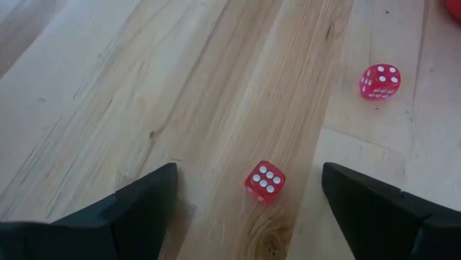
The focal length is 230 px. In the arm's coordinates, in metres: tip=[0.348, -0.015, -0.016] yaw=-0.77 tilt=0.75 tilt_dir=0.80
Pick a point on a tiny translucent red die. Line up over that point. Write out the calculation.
Tiny translucent red die: pixel (264, 180)
Going straight down, the gripper lands at: (253, 173)
Gap right in the image ≈ 0.004 m
Gap up in the image ≈ -0.006 m
Image right, in the arm's axes = (cos(yaw), sin(yaw)) = (cos(-0.77), sin(-0.77)) = (0.718, -0.696)
Image up, in the arm's axes = (-sin(yaw), cos(yaw)) = (0.696, 0.718)
Move = gap right × image right + gap up × image up = 0.004 × (0.718, -0.696) + (-0.006) × (0.696, 0.718) = (-0.001, -0.007) m
Goal = tip + move = (0.348, -0.015) + (-0.001, -0.007) = (0.347, -0.022) m
Length of the move = √((-0.001)² + (-0.007)²) = 0.007 m
Lined up already (within 0.02 m)? 0.007 < 0.02, so yes
